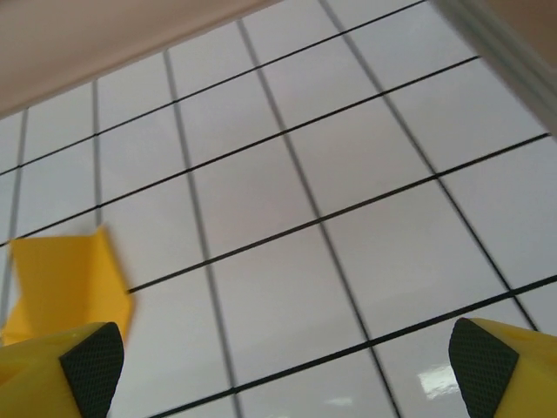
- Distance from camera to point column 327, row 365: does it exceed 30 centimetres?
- No
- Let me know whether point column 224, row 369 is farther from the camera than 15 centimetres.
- Yes
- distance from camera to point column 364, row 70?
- 34.2 centimetres
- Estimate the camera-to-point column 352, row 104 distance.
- 32.8 centimetres
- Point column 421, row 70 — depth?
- 32.7 centimetres
